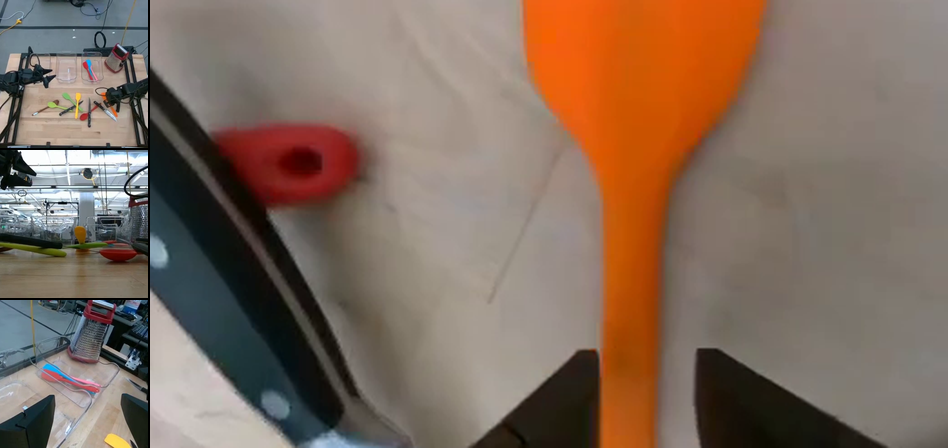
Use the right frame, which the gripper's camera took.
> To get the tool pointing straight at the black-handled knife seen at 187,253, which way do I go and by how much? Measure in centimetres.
left by 8.2 centimetres, then up by 2.3 centimetres
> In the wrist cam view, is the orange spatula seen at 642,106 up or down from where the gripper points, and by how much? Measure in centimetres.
up by 4.7 centimetres
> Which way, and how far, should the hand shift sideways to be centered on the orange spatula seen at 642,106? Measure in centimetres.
left by 0.2 centimetres
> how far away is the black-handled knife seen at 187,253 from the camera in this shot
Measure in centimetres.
10.3 centimetres
